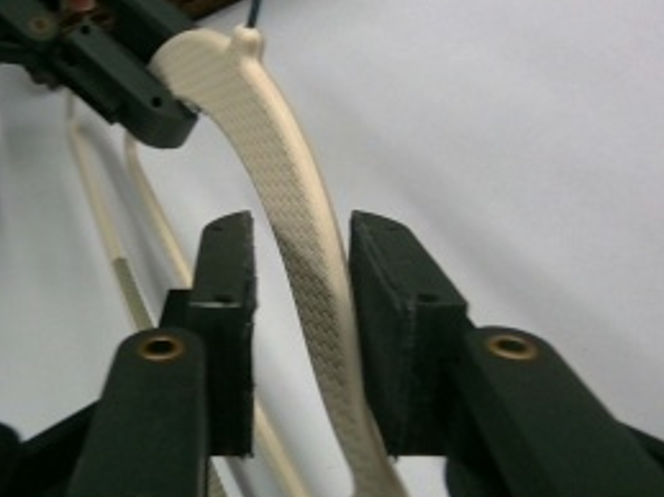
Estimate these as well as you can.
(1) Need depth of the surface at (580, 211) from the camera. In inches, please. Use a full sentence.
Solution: The surface at (580, 211) appears at a camera distance of 9.2 in.
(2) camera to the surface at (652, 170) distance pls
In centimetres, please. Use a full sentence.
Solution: The surface at (652, 170) is at a depth of 24.2 cm.
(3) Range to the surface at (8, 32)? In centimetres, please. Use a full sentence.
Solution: The distance from the camera to the surface at (8, 32) is 13.6 cm.
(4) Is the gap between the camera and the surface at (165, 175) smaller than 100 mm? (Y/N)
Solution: N
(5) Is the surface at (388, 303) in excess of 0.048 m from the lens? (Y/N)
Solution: Y
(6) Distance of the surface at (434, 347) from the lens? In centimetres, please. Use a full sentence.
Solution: In this image, the depth of the surface at (434, 347) is roughly 7.9 cm.
